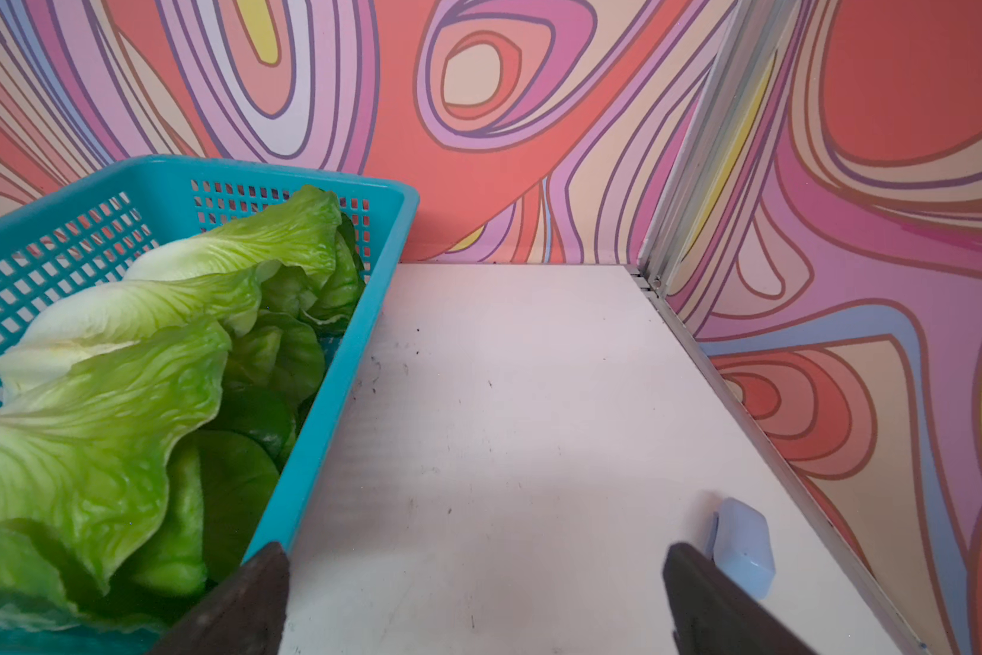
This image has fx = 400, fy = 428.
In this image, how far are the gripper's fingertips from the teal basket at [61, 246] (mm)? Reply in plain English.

From the end effector fingertips to the teal basket it is 377 millimeters.

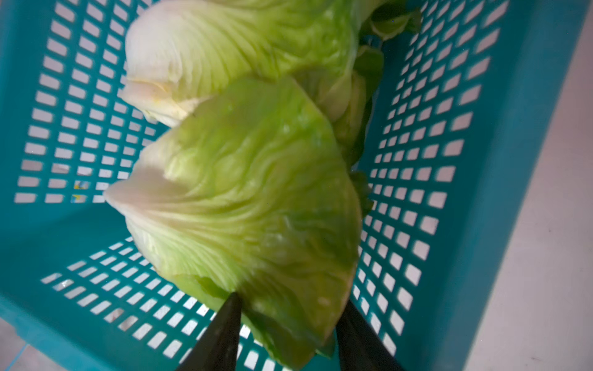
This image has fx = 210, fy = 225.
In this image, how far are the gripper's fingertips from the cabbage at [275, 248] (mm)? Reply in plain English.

From the end effector fingertips to the cabbage at [275, 248] it is 32 millimeters.

